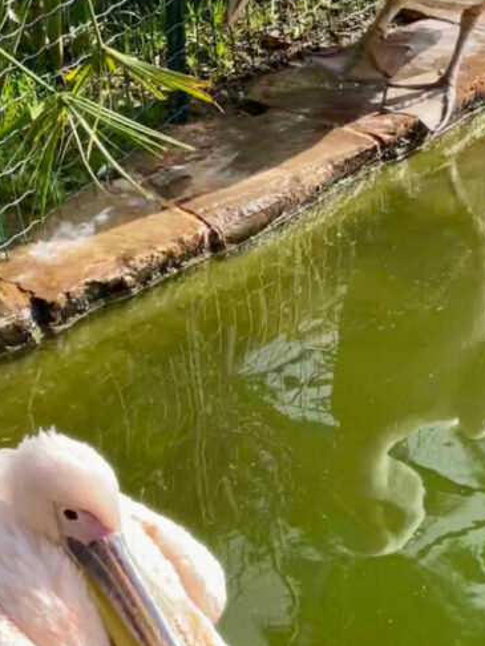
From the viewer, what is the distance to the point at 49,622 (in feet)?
6.91

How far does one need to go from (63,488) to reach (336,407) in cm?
120

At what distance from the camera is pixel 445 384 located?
3.29 m

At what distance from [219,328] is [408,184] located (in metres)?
0.81

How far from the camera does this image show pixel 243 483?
3.00 metres

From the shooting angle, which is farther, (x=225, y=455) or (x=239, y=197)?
(x=239, y=197)

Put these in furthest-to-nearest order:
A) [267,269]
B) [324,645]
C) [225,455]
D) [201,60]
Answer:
[201,60], [267,269], [225,455], [324,645]

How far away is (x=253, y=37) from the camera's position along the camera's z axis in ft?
14.8

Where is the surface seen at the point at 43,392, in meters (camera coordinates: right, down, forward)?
(-0.40, 0.14, 3.27)

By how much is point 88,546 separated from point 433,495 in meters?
0.97

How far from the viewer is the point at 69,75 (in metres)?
3.53

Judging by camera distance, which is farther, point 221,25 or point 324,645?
point 221,25

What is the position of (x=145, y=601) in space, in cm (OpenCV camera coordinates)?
(-12, 35, 209)

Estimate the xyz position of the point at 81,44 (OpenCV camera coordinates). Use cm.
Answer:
(-38, -66, 385)

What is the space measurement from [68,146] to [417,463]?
1.25m

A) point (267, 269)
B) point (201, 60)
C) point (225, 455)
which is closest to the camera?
point (225, 455)

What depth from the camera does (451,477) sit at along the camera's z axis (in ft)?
9.76

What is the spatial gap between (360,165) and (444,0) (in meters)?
0.51

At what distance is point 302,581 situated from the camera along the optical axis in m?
2.73

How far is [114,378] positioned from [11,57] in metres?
0.68

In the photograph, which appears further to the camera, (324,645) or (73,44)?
(73,44)

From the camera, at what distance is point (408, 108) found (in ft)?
13.8

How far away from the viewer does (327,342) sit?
11.4 feet
